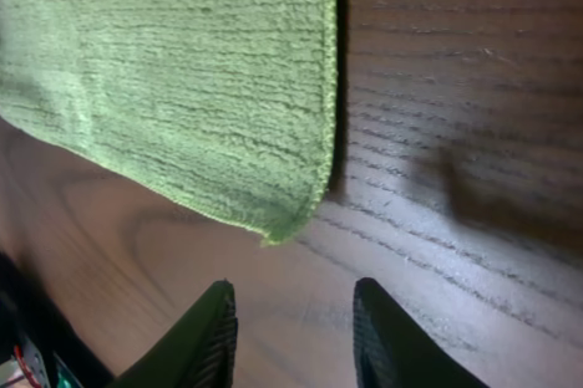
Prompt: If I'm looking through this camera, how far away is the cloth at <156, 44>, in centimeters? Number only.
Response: 16.4

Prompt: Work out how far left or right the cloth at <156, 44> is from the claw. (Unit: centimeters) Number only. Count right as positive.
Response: -5.4

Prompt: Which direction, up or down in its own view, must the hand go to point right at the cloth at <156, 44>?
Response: up

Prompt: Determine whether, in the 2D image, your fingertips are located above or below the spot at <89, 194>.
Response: below

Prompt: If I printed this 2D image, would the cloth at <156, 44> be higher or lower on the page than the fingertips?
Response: higher

